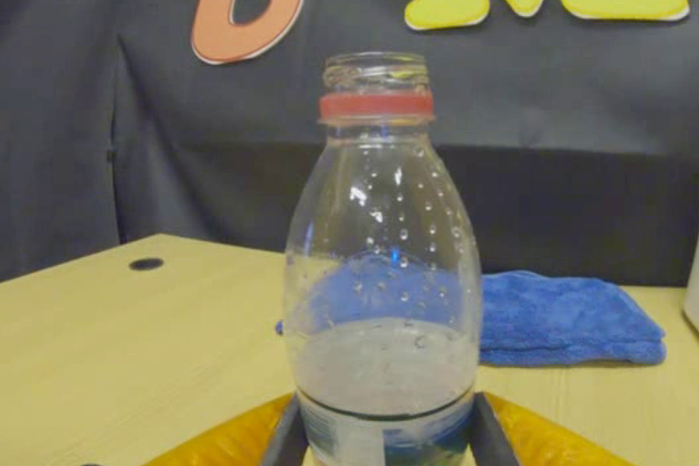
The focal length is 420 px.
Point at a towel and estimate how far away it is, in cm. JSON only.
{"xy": [559, 319], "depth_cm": 36.3}
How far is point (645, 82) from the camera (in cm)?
38.2
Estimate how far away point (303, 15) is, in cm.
58.5
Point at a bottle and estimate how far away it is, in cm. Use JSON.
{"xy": [383, 260], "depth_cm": 9.2}
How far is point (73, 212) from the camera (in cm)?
80.7
